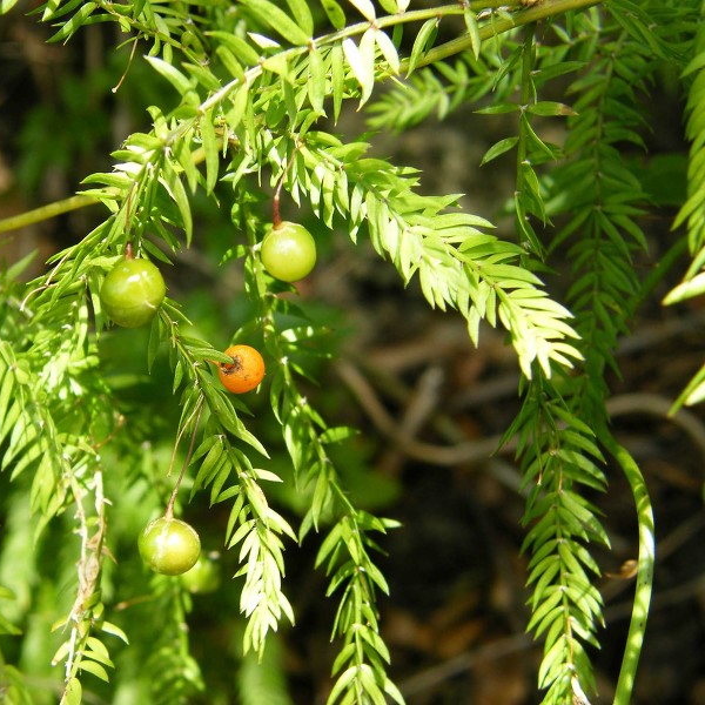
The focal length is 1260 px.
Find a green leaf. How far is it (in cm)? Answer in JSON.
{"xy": [209, 149], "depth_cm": 16.2}
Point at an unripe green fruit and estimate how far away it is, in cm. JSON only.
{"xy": [133, 293], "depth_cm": 16.4}
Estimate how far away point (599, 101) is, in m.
0.214
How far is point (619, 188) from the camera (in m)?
0.210
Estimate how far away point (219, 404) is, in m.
0.179
